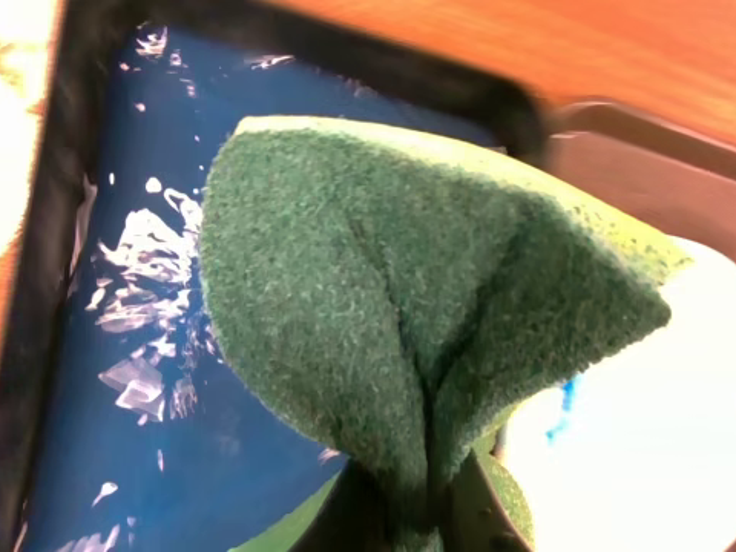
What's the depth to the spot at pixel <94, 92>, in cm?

The camera sees the spot at pixel <94, 92> at a depth of 20.2 cm.

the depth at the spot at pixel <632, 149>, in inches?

The camera sees the spot at pixel <632, 149> at a depth of 10.3 in.

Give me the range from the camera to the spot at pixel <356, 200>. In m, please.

Seen from the camera, the spot at pixel <356, 200> lies at a depth of 0.077 m.

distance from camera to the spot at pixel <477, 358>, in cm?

The depth of the spot at pixel <477, 358> is 7.7 cm.

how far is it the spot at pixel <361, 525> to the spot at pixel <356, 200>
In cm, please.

The 3D distance between the spot at pixel <361, 525> and the spot at pixel <356, 200> comes to 4.5 cm.

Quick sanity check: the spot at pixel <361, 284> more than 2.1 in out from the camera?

Yes

